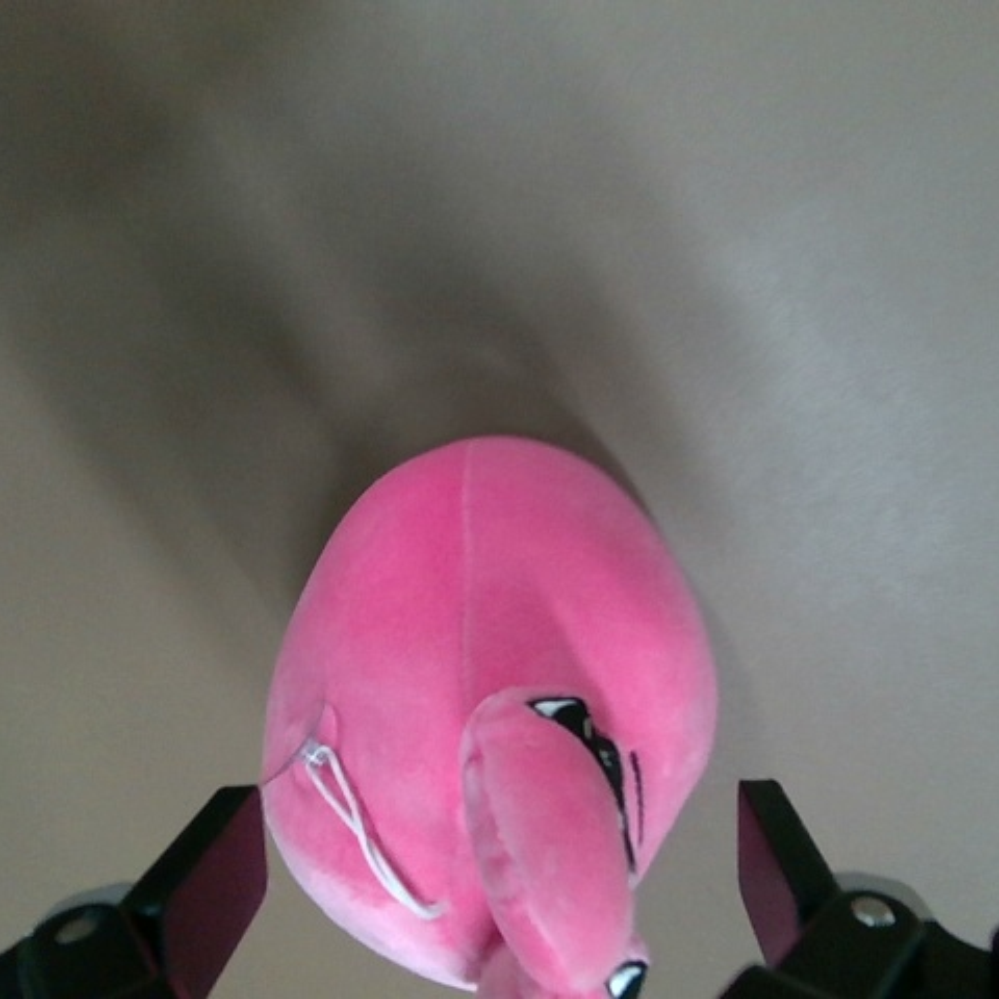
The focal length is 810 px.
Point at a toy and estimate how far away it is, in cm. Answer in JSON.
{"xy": [492, 706], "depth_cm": 17.0}
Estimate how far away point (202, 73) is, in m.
0.308
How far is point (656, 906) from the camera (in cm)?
35.3
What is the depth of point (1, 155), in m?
0.328
